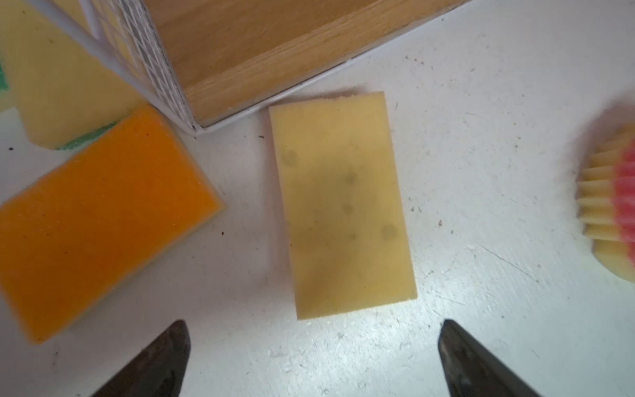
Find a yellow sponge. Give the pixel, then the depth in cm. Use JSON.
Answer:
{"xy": [341, 208], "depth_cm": 15.6}

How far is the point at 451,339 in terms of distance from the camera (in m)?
0.089

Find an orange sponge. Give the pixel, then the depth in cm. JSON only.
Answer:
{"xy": [92, 221], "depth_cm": 14.4}

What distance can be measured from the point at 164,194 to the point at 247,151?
0.055 meters

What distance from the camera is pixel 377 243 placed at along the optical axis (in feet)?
0.512

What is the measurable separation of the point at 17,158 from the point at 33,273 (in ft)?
0.240

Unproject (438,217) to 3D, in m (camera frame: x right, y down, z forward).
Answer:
(0.081, 0.011, 0.179)

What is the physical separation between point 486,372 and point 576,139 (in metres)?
0.199

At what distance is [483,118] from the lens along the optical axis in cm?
18.4

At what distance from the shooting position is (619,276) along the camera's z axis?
0.603ft

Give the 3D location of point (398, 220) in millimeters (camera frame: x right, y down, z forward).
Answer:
(48, 12, 157)

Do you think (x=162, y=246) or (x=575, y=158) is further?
(x=575, y=158)

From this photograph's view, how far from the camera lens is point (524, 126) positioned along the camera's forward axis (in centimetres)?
18.6

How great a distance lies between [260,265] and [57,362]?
128mm

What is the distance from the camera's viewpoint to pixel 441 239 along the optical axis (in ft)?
0.584

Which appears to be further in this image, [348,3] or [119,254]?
[348,3]

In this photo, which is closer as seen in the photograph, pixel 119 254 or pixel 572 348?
pixel 119 254

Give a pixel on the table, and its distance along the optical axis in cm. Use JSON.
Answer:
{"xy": [505, 344], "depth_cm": 17.8}

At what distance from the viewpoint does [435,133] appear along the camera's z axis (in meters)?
0.181

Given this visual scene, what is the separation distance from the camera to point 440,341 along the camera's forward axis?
0.097 m
